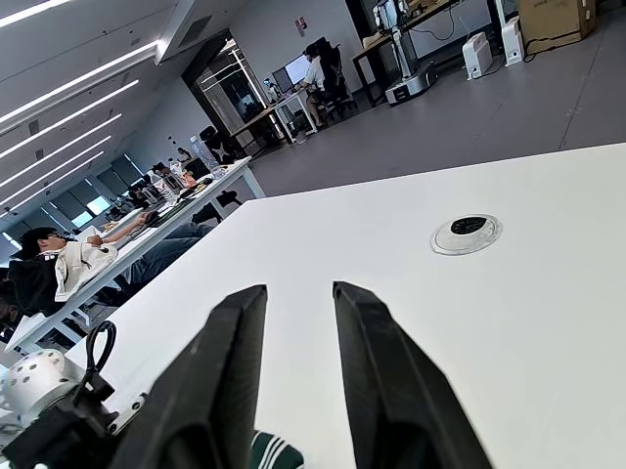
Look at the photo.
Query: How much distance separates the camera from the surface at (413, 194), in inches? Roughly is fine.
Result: 17 in
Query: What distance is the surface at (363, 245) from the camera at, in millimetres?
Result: 403 mm
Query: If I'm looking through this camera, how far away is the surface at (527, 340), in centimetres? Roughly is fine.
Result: 20 cm
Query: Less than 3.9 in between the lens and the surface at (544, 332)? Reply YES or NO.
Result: NO
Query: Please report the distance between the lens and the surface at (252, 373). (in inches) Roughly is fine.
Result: 3 in
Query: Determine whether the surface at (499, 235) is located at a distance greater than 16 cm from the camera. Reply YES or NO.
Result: YES
